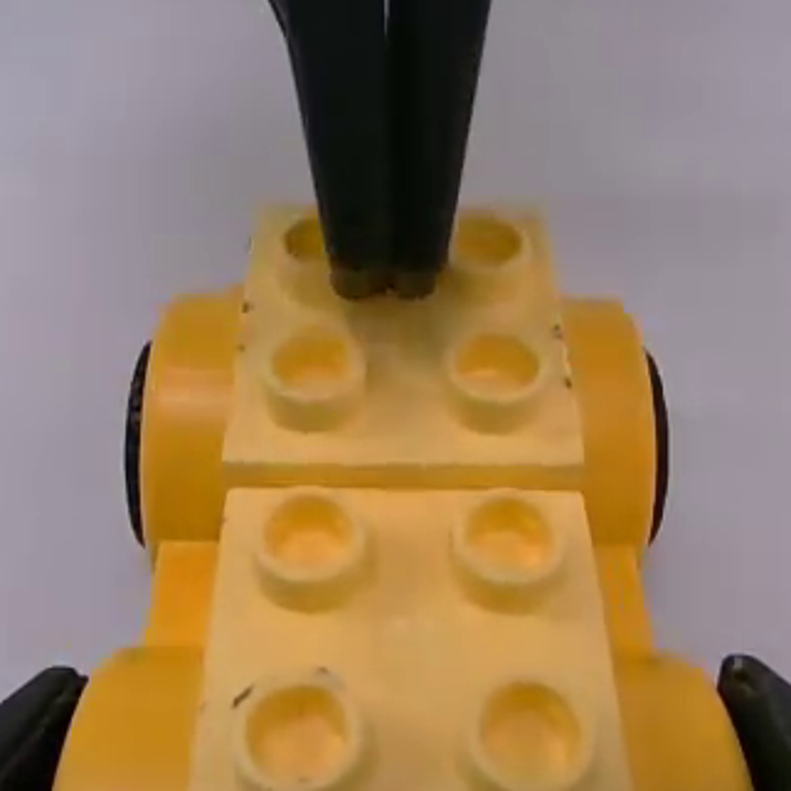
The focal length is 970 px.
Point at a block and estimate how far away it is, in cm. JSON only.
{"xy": [412, 760], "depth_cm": 6.9}
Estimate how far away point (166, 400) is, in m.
0.099
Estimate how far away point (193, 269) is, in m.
0.165
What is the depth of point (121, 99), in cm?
20.2
